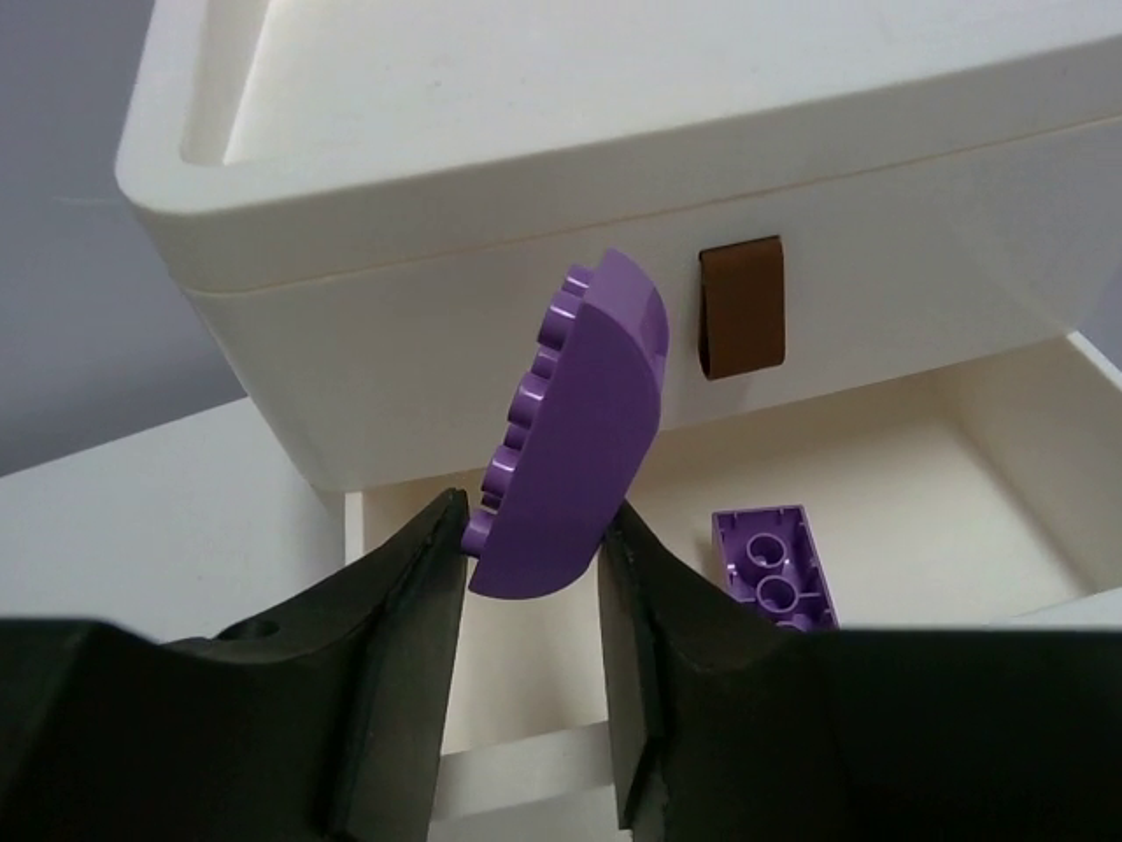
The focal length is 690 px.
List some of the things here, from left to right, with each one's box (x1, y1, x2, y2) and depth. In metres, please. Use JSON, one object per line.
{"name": "white drawer box", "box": [117, 0, 1122, 491], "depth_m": 0.145}
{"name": "white drawer box", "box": [347, 335, 1122, 842], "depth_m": 0.258}

